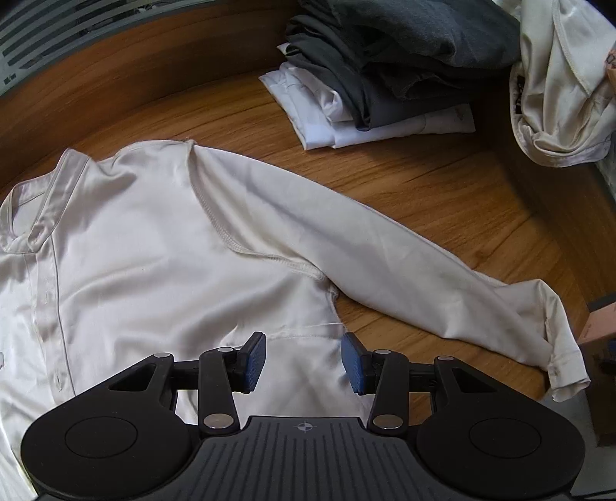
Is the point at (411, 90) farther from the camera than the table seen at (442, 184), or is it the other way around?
table seen at (442, 184)

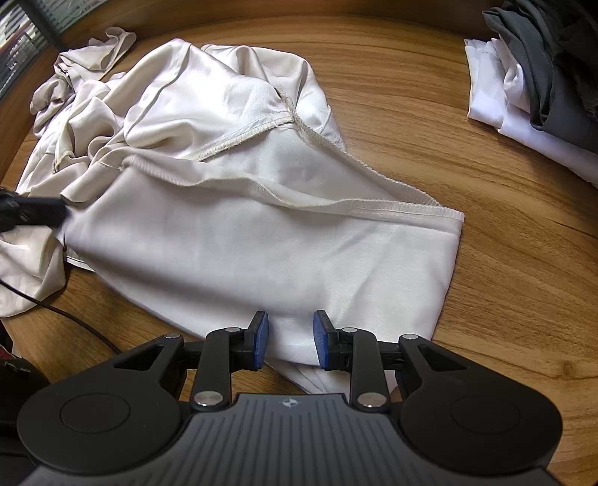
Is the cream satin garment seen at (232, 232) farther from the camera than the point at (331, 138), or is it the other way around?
point at (331, 138)

